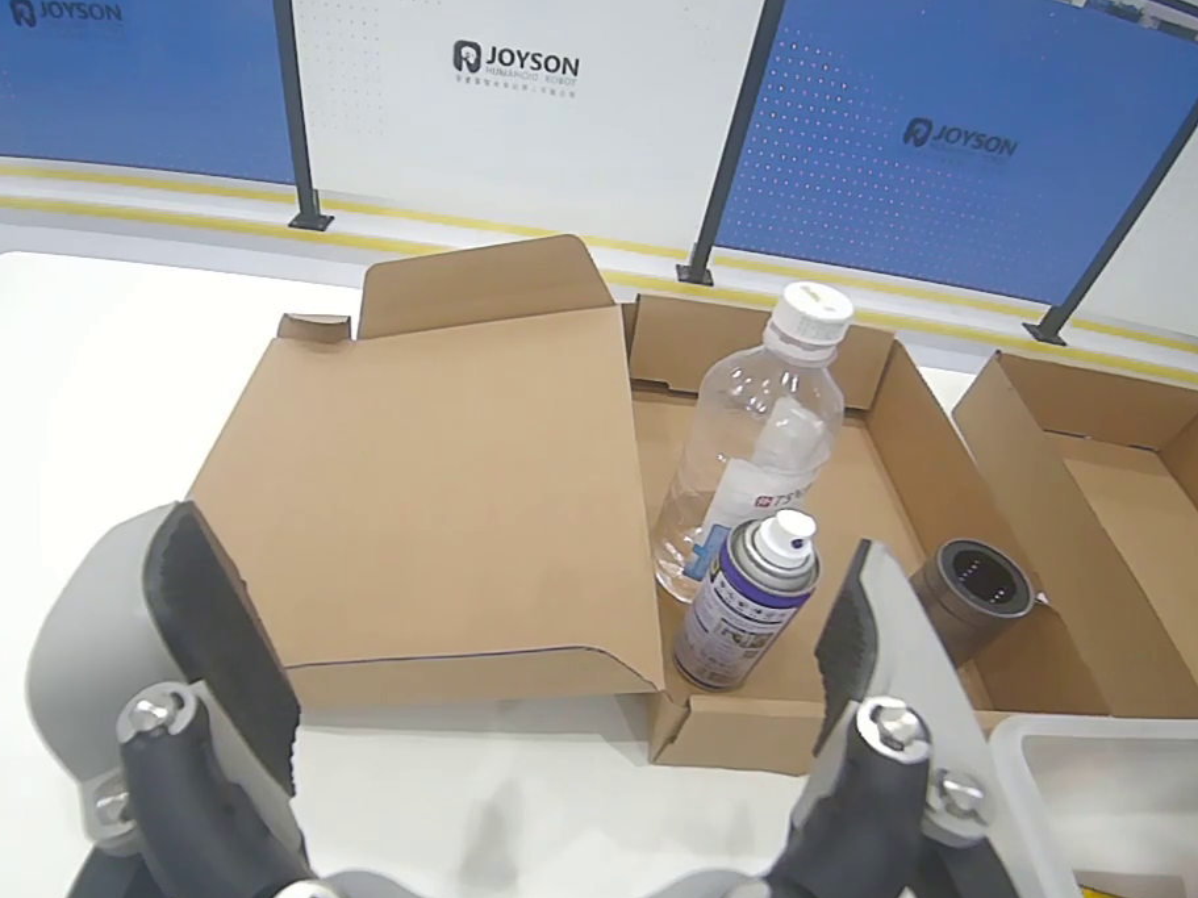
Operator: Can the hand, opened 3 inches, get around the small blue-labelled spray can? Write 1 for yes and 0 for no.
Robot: 1
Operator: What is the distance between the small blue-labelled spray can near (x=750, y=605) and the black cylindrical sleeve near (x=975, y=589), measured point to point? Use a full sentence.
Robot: The direct distance between the small blue-labelled spray can and the black cylindrical sleeve works out to 5.7 inches.
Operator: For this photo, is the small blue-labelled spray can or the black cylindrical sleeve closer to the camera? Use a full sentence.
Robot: For the small blue-labelled spray can versus the black cylindrical sleeve, closer to the camera is the small blue-labelled spray can.
